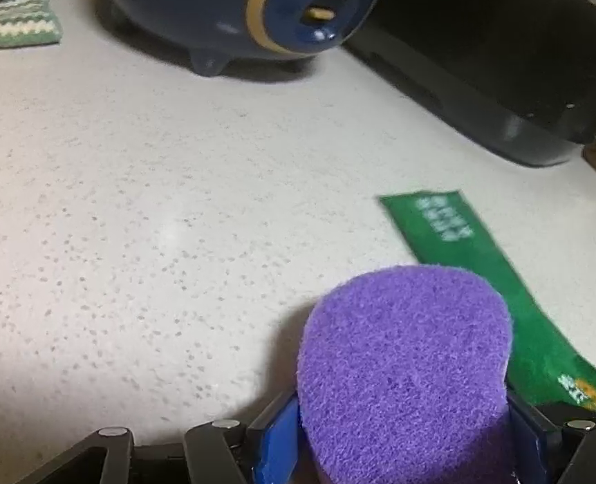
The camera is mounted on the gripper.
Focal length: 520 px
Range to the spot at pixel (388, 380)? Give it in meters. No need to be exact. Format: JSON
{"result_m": 0.14}
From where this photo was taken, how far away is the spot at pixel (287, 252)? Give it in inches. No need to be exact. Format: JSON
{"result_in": 9}
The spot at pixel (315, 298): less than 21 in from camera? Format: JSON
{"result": true}
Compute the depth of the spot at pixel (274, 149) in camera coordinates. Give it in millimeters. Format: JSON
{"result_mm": 304}
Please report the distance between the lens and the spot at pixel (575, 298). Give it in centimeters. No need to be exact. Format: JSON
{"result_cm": 30}
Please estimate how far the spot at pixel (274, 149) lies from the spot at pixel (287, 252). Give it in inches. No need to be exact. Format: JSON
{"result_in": 4}
